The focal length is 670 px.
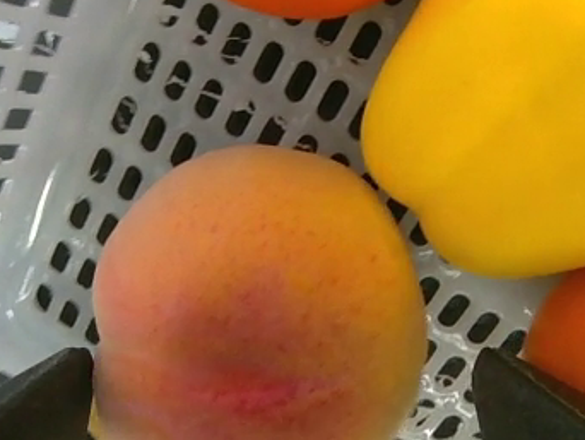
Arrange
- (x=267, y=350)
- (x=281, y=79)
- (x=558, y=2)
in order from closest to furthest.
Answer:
(x=558, y=2), (x=267, y=350), (x=281, y=79)

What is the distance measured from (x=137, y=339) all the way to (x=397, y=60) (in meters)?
0.075

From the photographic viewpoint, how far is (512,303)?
0.177 m

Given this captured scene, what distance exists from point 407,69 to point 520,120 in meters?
0.024

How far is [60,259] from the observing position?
0.199m

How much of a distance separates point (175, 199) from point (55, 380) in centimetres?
4.3

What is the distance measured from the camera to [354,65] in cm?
17.2

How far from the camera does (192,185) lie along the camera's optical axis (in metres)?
0.142

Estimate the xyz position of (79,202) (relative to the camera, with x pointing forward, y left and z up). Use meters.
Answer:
(0.194, 0.062, 0.005)

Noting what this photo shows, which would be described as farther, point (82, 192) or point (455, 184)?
point (82, 192)

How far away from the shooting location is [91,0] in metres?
0.172

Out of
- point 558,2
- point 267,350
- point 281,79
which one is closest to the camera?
point 558,2

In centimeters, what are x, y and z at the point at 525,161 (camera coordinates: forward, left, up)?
(11.9, -4.1, 1.0)

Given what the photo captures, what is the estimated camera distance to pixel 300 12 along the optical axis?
13.7 cm

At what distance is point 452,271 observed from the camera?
0.178m

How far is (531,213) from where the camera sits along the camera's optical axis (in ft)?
0.406

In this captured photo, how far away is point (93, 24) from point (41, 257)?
0.228ft

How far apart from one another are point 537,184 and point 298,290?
4.8 cm

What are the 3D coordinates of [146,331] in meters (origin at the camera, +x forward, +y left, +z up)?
(0.132, 0.029, -0.022)

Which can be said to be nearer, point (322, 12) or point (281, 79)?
point (322, 12)

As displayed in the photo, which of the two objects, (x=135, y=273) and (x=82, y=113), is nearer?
(x=135, y=273)

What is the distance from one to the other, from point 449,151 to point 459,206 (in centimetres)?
1.2

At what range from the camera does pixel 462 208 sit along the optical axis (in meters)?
0.132
